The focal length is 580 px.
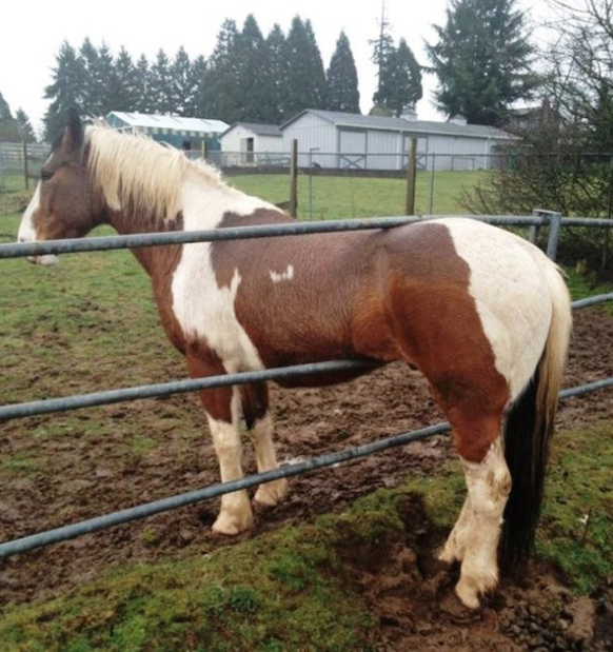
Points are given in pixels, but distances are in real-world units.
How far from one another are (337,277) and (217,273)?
0.65m

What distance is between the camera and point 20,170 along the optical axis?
23281 millimetres

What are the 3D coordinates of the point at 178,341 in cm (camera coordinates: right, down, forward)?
(-62, 8, 282)

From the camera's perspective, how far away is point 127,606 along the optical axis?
2.08 m

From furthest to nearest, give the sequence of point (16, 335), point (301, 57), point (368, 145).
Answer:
point (301, 57)
point (368, 145)
point (16, 335)

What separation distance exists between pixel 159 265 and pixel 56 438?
1.57 metres

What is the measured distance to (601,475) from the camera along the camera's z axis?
303cm

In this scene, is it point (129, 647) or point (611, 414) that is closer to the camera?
point (129, 647)

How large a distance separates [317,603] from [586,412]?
2728mm

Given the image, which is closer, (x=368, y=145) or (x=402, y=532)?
(x=402, y=532)

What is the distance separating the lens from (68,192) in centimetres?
325

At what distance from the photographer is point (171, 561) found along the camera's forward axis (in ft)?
8.02

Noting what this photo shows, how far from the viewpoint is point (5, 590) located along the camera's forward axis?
2393 mm

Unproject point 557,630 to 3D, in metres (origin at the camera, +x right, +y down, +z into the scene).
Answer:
(0.93, 1.13, 2.15)

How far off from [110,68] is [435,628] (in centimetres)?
7221

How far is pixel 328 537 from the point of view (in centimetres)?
249

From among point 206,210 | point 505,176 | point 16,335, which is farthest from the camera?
point 505,176

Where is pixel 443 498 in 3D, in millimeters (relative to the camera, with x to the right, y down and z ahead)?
(667, 838, 2814)

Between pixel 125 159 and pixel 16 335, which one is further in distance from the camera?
pixel 16 335

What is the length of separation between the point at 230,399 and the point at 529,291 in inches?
56.5

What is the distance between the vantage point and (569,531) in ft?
8.55

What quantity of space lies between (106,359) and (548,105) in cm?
681

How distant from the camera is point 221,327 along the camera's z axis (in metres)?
2.62
